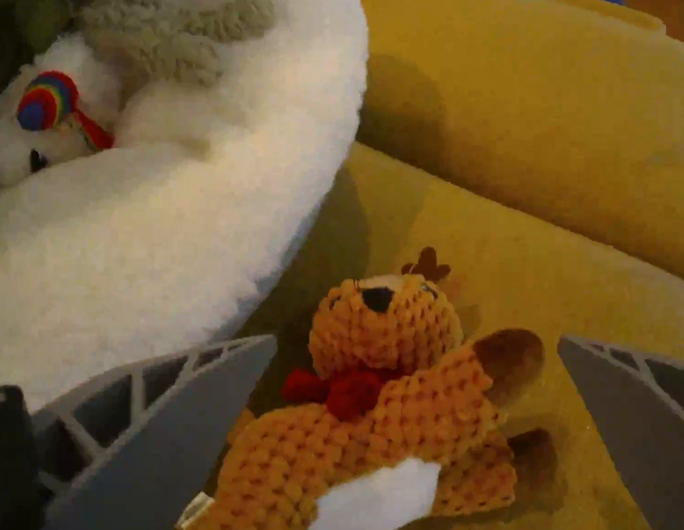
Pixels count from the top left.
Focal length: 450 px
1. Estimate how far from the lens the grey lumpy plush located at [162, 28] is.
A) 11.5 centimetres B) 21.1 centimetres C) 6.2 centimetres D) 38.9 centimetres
B
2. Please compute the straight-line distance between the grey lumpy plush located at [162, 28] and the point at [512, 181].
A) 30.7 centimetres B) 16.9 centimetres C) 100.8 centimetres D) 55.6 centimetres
A
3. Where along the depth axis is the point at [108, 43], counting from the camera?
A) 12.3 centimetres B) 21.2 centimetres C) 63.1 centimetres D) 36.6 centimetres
B
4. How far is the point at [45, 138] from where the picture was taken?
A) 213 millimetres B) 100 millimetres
A
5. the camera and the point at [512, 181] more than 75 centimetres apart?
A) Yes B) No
B
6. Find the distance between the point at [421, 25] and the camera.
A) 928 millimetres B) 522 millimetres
B
